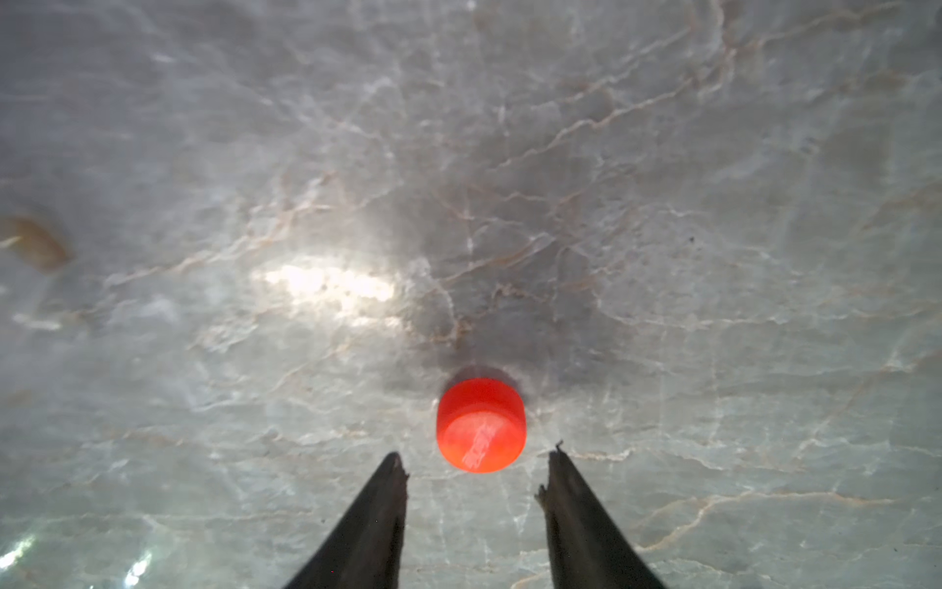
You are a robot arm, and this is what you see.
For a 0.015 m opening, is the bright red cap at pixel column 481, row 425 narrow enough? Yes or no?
no
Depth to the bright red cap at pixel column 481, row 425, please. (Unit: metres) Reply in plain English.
From the lens, the bright red cap at pixel column 481, row 425 is about 0.100 m away.
